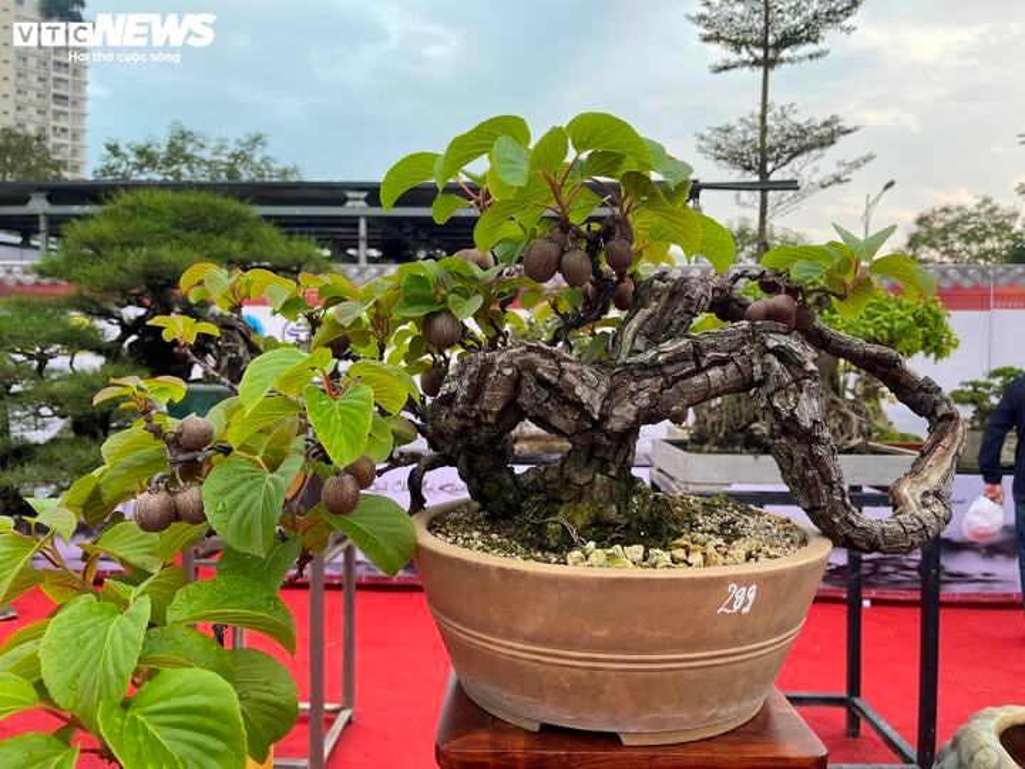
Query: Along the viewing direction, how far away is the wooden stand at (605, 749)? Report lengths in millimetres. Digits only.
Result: 1063
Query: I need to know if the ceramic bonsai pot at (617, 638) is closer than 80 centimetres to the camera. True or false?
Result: False.
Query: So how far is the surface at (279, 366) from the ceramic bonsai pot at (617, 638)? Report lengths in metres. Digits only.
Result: 0.440
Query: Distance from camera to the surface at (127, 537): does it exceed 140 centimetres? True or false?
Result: False.
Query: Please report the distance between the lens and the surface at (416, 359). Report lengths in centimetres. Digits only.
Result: 131.7
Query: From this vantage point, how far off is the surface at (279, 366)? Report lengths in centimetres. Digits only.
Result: 100.0
